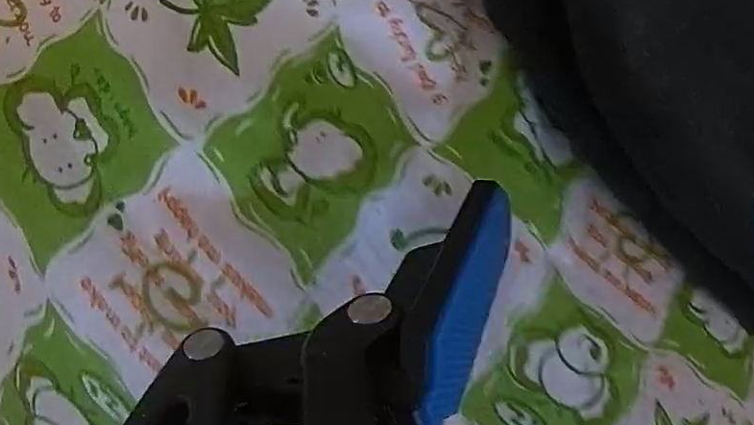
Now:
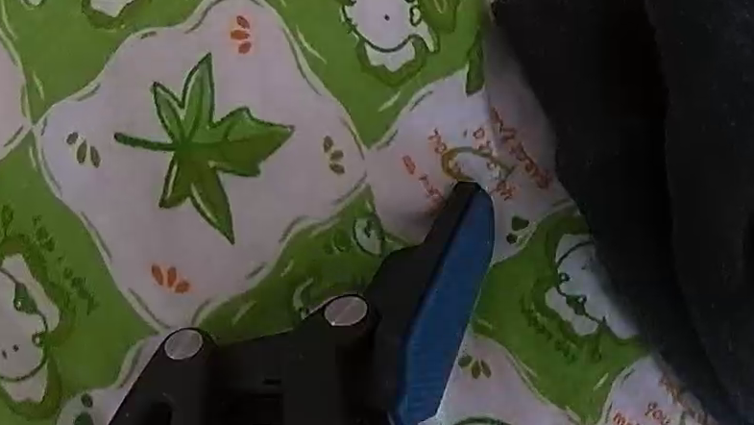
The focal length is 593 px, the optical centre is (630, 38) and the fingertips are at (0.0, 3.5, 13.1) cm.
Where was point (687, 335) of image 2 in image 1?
[612, 149]
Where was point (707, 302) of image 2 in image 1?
[624, 118]
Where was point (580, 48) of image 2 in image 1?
out of view
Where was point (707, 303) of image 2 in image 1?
[624, 118]
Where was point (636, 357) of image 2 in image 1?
[573, 176]
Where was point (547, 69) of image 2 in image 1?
out of view
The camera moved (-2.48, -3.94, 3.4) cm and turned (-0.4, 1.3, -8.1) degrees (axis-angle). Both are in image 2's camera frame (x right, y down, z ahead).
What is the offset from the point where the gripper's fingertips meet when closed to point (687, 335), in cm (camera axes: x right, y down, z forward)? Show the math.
Match in image 1: (612, 149)
Lens distortion: too large to triangulate
Depth ≈ 12.3 cm
Right of the camera ≈ 1.3 cm
Down from the camera ≈ 6.8 cm
From the fingertips = (right, down, depth) - fingertips = (1.3, 6.8, 12.3) - (0.0, 3.5, 13.1) = (1.3, 3.3, -0.8) cm
Between the fingers? no
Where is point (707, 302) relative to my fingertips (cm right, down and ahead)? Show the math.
Match in image 1: (624, 118)
Lens distortion: too large to triangulate
Depth ≈ 11.2 cm
Right of the camera ≈ 1.6 cm
Down from the camera ≈ 5.4 cm
From the fingertips = (right, down, depth) - fingertips = (1.6, 5.4, 11.2) - (0.0, 3.5, 13.1) = (1.6, 1.9, -1.9) cm
Between the fingers? maybe
